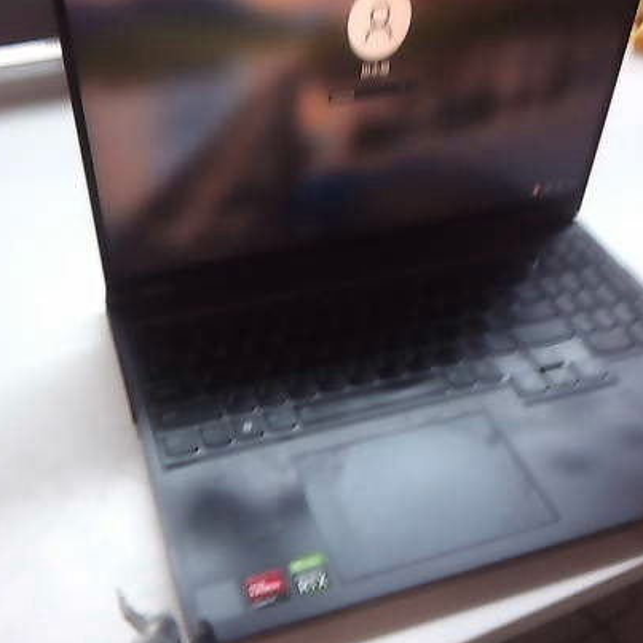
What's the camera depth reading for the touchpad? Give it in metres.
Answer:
I'd estimate 0.385 metres.
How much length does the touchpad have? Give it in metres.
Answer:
Maybe 0.119 metres.
